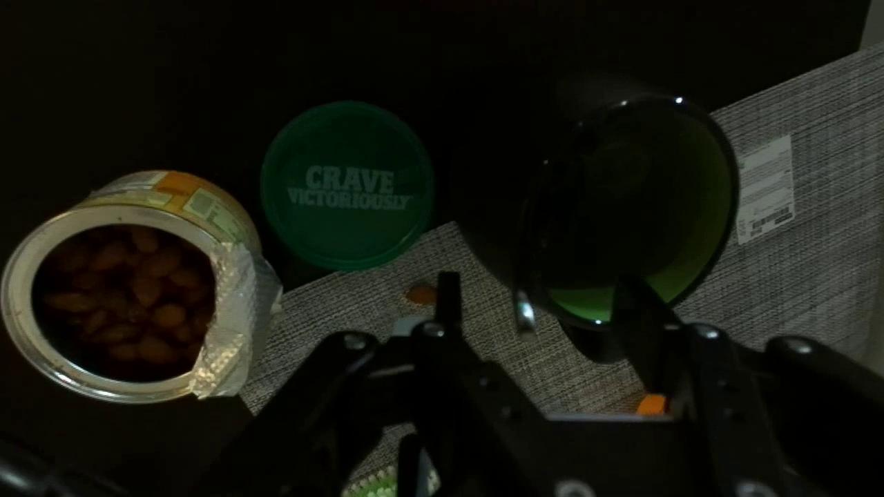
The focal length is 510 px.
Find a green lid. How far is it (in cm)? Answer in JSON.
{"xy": [349, 186], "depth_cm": 25.4}
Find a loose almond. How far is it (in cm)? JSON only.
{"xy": [421, 294], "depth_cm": 28.6}
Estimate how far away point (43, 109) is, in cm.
21.7
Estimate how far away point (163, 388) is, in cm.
21.2
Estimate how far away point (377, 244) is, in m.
0.267
